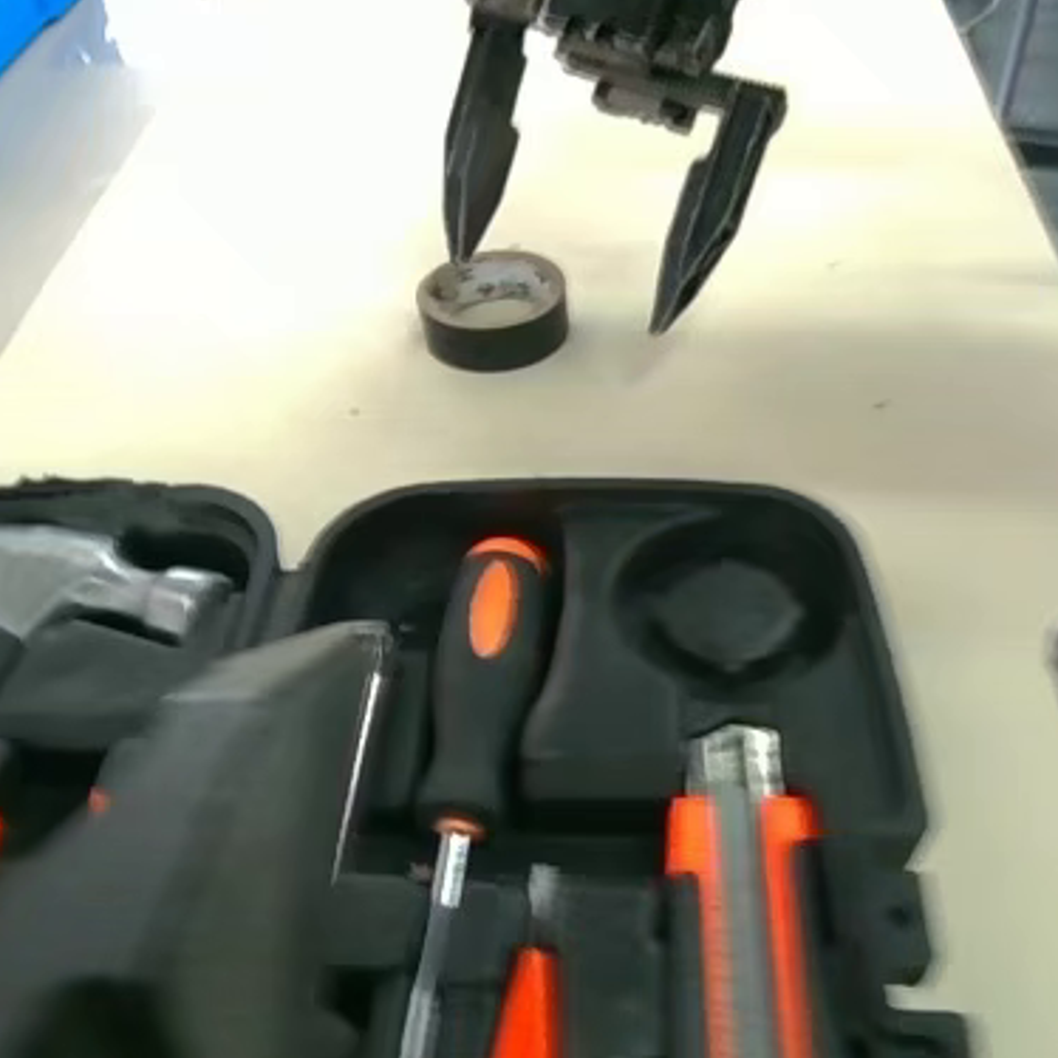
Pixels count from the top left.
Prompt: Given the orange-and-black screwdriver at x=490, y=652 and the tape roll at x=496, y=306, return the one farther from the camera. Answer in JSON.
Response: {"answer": "tape roll"}

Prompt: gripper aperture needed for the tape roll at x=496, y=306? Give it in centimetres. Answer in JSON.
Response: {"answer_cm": 5.0}

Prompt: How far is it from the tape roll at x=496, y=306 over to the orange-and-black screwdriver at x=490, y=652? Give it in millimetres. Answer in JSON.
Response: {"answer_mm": 170}

